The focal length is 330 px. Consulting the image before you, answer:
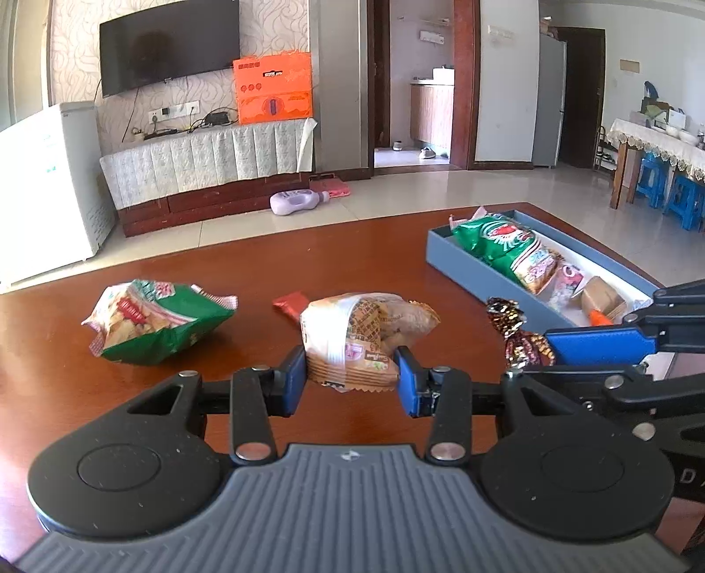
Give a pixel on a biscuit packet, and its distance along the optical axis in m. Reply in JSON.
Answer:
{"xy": [358, 335], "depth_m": 0.133}

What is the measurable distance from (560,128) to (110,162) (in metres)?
4.076

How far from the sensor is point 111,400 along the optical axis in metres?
0.202

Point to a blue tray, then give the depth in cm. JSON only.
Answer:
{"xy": [467, 264], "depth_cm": 32.4}

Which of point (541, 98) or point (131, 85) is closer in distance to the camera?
point (131, 85)

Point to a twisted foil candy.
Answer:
[510,325]

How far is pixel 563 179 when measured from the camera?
2.770 metres

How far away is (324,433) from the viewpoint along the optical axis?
199 millimetres

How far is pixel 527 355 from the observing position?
0.128m

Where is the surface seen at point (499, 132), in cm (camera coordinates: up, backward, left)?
(129.8, -260.4, -135.3)

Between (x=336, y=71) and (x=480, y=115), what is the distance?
4.394ft

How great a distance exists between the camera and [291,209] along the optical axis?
5.672 ft

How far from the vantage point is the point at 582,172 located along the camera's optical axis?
3247 millimetres

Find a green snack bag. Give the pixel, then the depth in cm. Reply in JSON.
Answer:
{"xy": [159, 319], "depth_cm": 22.9}

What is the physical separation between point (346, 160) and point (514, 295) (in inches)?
84.46

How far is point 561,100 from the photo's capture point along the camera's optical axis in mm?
2686

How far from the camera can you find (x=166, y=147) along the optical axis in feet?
4.788

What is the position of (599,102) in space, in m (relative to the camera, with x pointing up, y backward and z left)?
(2.292, -2.993, -3.328)

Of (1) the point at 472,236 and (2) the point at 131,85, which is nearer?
(1) the point at 472,236

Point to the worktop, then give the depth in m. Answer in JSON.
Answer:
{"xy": [246, 260], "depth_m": 0.397}

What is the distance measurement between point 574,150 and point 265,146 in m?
4.145

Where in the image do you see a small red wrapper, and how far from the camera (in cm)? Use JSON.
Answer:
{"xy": [291, 304], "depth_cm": 30.9}

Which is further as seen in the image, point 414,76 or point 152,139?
point 414,76
